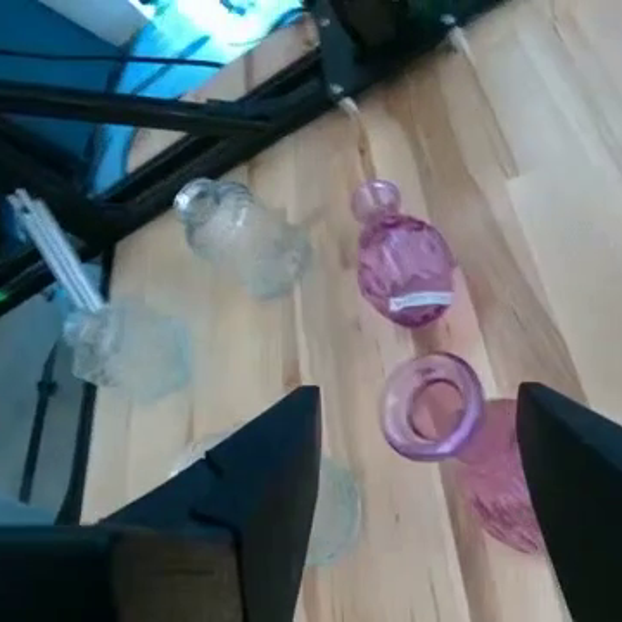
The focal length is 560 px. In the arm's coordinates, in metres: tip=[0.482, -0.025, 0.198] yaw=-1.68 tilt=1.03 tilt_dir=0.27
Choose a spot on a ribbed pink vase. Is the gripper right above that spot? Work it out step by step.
Ribbed pink vase: pixel (439, 422)
Spot straight below the gripper: (619, 553)
Error right in the image ≈ -0.022 m
Error up in the image ≈ 0.021 m
Image right, in the arm's axes = (cos(yaw), sin(yaw)) = (cos(-1.68), sin(-1.68)) = (-0.109, -0.994)
Image up, in the arm's axes = (-sin(yaw), cos(yaw)) = (0.994, -0.109)
Move = error right × image right + error up × image up = -0.022 × (-0.109, -0.994) + 0.021 × (0.994, -0.109) = (0.023, 0.020) m
Target = tip + move = (0.482, -0.025) + (0.023, 0.020) = (0.505, -0.005) m
Length of the move = √(0.023² + 0.020²) = 0.030 m
Lined up (within 0.02 m)? 0.030 ≥ 0.02, so no
